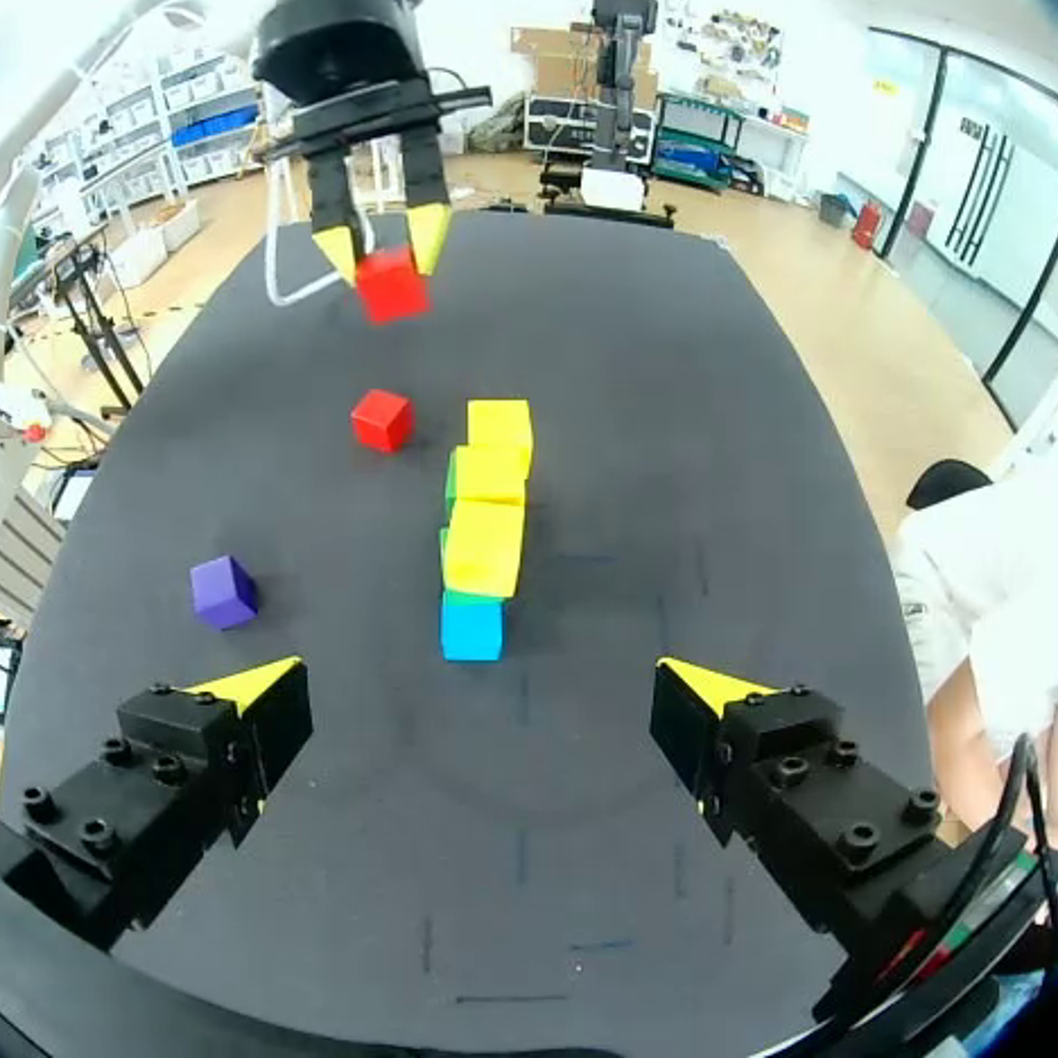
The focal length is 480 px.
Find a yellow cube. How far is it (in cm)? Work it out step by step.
Position in the image: (487, 532)
Endpoints: (478, 593), (487, 503)
Apparent size = √((487 − 478)² + (593 − 503)²) = 90 px
Real size ≈ 3.8 cm
Depth = focal length × real size ÷ apparent size = 480 × 3.8 ÷ 90 = 20.3 cm
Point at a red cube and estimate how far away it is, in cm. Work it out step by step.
Position in the image: (380, 414)
Endpoints: (353, 411), (411, 430)
Apparent size = √((411 − 353)² + (430 − 411)²) = 61 px
Real size ≈ 4.3 cm
Depth = focal length × real size ÷ apparent size = 480 × 4.3 ÷ 61 = 33.8 cm
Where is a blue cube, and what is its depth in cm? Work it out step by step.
Position in the image: (471, 618)
Endpoints: (441, 626), (503, 626)
Apparent size = 503 − 441 = 62 px
Real size ≈ 3.1 cm
Depth = focal length × real size ÷ apparent size = 480 × 3.1 ÷ 62 = 24.0 cm
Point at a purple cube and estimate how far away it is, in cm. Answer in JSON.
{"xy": [224, 595], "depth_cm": 23.3}
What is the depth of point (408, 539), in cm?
29.5
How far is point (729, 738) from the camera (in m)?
0.07
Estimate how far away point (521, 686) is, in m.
0.24
